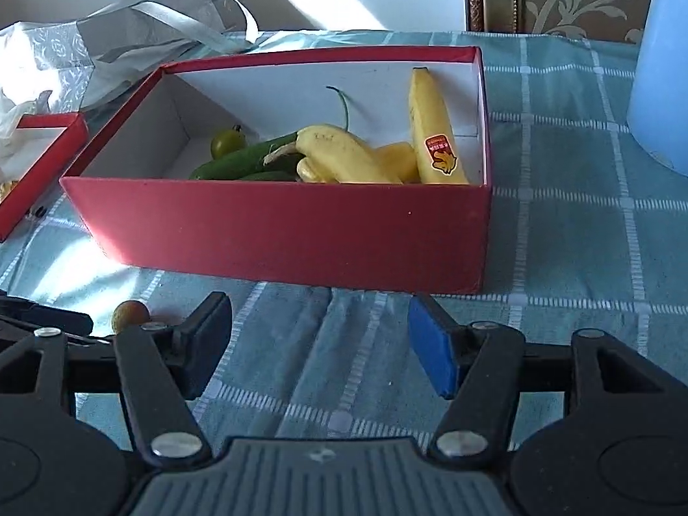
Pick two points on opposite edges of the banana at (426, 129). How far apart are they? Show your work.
True span ≈ 3.1 cm
Edges: (412, 134), (450, 123)
Apparent span = √((450 − 412)² + (134 − 123)²) = 40 px
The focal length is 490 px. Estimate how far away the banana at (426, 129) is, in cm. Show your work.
Distance from the camera = focal length × true span / apparent span = 490 × 3.1 / 40 = 38.0 cm
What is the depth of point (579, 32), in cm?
60.3
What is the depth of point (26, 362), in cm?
7.5
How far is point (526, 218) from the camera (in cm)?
34.8
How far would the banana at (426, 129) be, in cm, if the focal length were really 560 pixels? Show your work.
Distance from the camera = focal length × true span / apparent span = 560 × 3.1 / 40 = 43.4 cm
